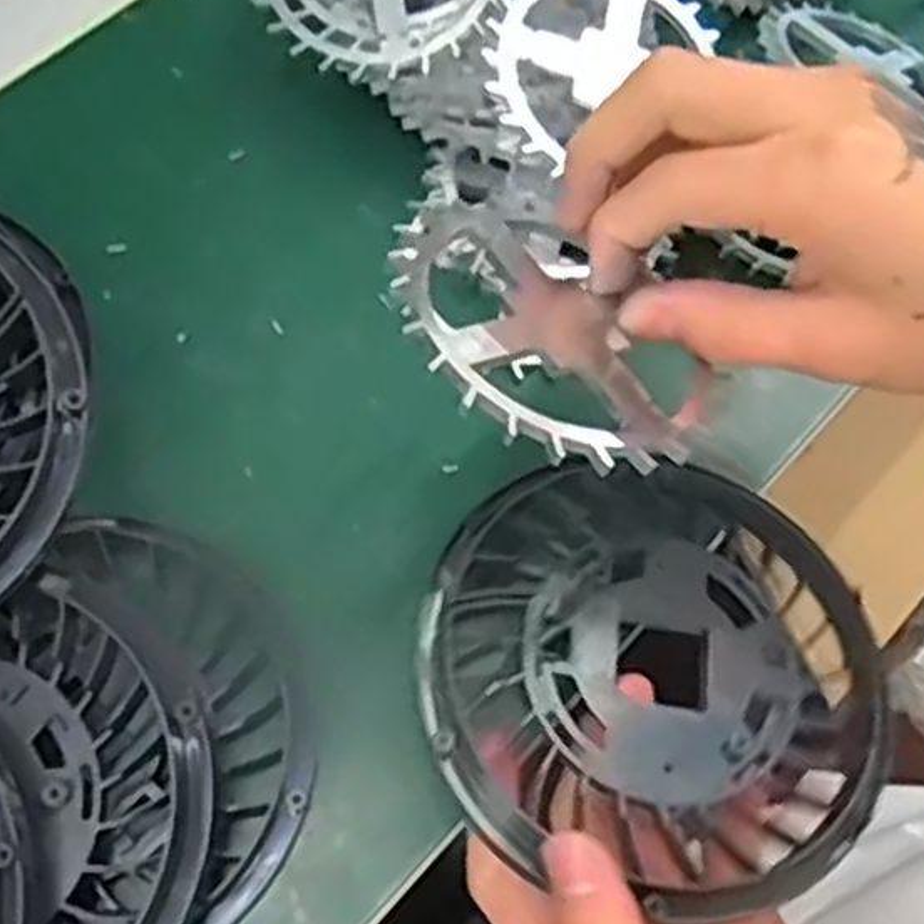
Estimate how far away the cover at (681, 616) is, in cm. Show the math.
Endpoints: (417, 693), (889, 693)
Physical size ≈ 13.1 cm
Size in pixels = 889 - 417 = 472 px
Focal length ≈ 1180 px
Depth = focal length * physical size / size in pixels = 1180 * 13.1 / 472 = 32.8 cm
